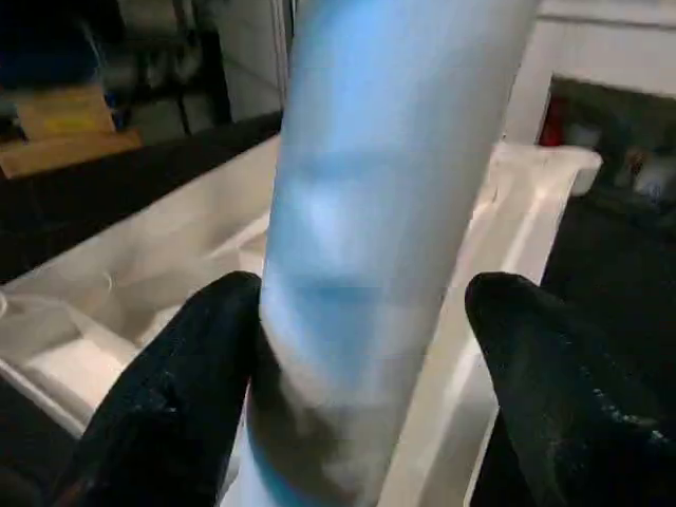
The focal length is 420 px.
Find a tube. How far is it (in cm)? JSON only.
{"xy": [402, 81], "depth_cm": 5.7}
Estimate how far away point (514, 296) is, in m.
0.086
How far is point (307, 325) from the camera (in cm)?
7.0
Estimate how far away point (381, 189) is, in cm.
6.2
